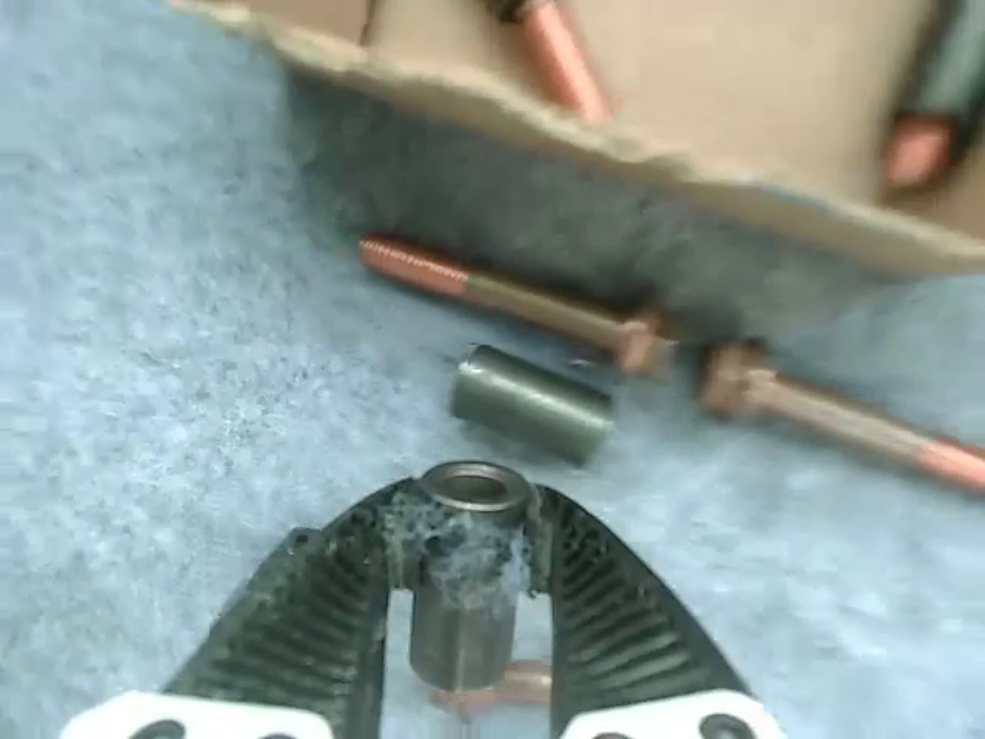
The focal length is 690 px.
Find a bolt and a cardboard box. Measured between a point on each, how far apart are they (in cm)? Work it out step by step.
Bolt: pixel (641, 342), depth ≈ 14.3 cm
Cardboard box: pixel (750, 103), depth ≈ 14.6 cm
Gap across the image ≈ 5.5 cm
Depth gap = 14.6 - 14.3 = 0.3 cm
Straight-line distance = sqrt(gap across the image^2 + depth gap^2) = sqrt(5.5^2 + 0.3^2) = 5.5 cm
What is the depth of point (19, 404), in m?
0.187
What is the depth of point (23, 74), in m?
0.174
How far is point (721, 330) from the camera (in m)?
0.154
